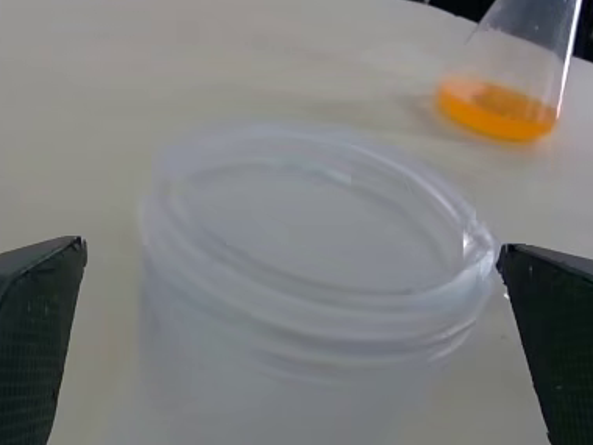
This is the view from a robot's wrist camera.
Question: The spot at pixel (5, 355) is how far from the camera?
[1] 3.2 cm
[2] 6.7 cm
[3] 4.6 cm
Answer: 2

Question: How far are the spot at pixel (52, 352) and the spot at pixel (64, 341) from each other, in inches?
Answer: 0.3 in.

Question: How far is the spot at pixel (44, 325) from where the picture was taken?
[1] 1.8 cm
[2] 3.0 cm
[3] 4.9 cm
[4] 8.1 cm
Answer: 4

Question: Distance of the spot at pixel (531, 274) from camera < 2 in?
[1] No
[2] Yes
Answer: 1

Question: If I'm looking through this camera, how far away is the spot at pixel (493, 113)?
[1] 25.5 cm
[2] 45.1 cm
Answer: 2

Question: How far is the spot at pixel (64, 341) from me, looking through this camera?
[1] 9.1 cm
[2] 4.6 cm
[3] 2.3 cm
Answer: 1

